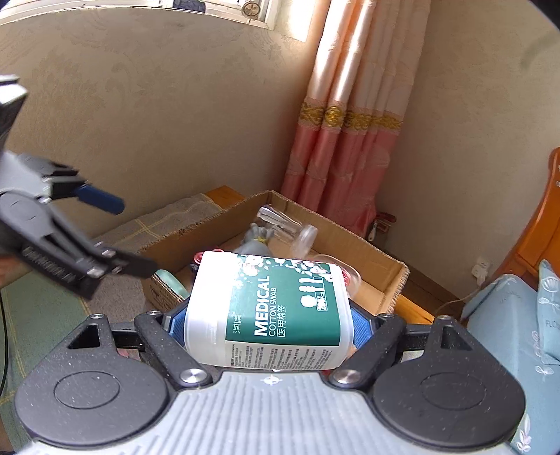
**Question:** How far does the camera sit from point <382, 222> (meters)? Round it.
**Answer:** ~1.19 m

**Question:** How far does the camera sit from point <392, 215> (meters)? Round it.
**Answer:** ~1.22 m

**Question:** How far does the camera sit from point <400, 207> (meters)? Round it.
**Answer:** ~1.18 m

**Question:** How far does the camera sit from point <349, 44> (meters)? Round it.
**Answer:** ~0.44 m

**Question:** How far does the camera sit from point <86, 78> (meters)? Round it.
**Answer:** ~0.23 m

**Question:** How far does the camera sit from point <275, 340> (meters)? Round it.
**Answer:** ~0.10 m

